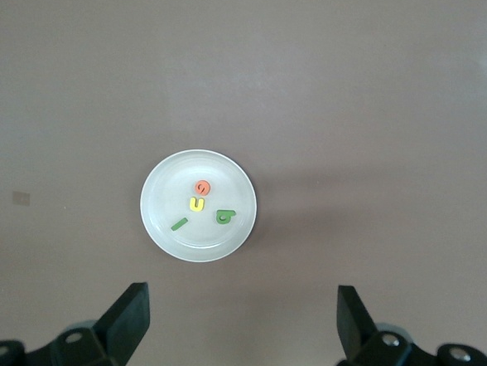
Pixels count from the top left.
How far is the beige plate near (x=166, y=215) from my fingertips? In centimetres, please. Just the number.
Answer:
43.9
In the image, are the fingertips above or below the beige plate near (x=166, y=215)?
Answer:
below
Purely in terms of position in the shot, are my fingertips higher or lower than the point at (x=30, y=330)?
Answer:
higher
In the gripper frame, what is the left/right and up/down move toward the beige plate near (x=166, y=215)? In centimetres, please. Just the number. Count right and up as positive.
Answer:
[-16.5, -5.9]
